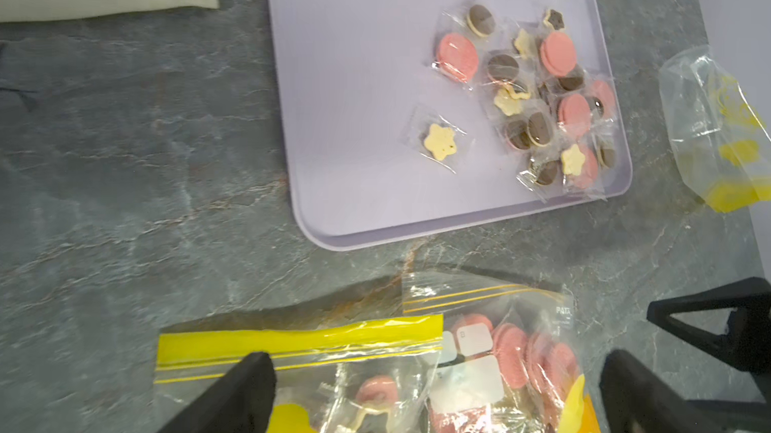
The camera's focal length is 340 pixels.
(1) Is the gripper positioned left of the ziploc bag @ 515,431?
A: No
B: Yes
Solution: B: Yes
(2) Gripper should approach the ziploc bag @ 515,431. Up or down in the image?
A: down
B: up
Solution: A: down
